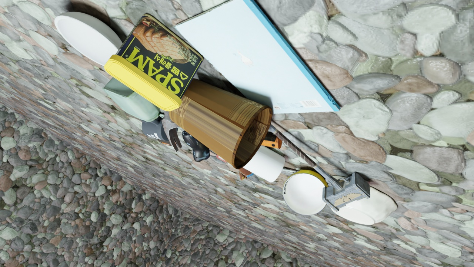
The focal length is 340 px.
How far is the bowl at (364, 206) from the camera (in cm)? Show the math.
Edges: (332, 210), (397, 205)
Real size ≈ 16.9 cm
Size in the image = √((397 - 332)² + (210 - 205)²) = 65 px
Distance from the camera = focal length · real size / size in the image = 340 · 16.9 / 65 = 88.4 cm
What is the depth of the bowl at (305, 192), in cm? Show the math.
Edges: (306, 169), (306, 215)
Real size ≈ 11.9 cm
Size in the image = 215 - 169 = 46 px
Distance from the camera = focal length · real size / size in the image = 340 · 11.9 / 46 = 88.0 cm
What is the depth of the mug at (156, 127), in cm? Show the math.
Edges: (142, 121), (168, 139)
Real size ≈ 9.1 cm
Size in the image = √((168 - 142)² + (139 - 121)²) = 32 px
Distance from the camera = focal length · real size / size in the image = 340 · 9.1 / 32 = 96.7 cm
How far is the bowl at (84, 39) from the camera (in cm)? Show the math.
Edges: (61, 14), (115, 54)
Real size ≈ 13.4 cm
Size in the image = √((115 - 61)² + (54 - 14)²) = 67 px
Distance from the camera = focal length · real size / size in the image = 340 · 13.4 / 67 = 68.0 cm
